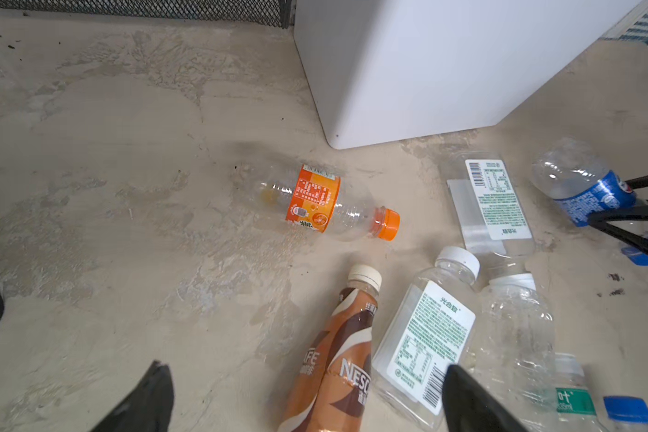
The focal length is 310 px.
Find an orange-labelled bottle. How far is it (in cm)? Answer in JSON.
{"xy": [313, 204], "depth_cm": 29.2}
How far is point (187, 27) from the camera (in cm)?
42.6
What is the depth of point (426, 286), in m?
0.294
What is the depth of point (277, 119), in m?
0.390
